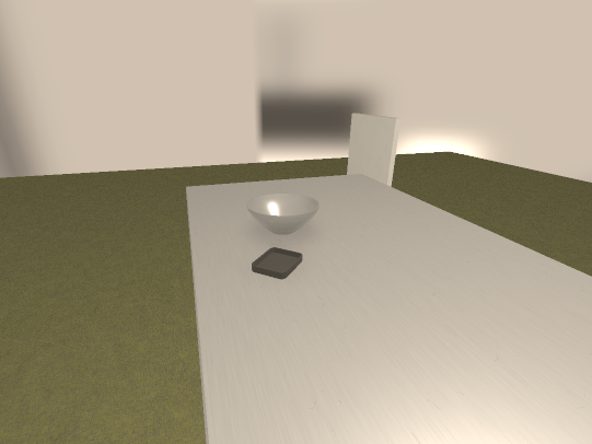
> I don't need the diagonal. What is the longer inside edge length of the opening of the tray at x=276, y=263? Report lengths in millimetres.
61 mm
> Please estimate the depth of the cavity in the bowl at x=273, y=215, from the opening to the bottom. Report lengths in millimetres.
42 mm
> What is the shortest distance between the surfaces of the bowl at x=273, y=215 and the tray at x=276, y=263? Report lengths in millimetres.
43 mm
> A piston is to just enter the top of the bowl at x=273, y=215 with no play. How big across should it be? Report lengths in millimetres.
122 mm
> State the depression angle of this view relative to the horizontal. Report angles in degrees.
21°
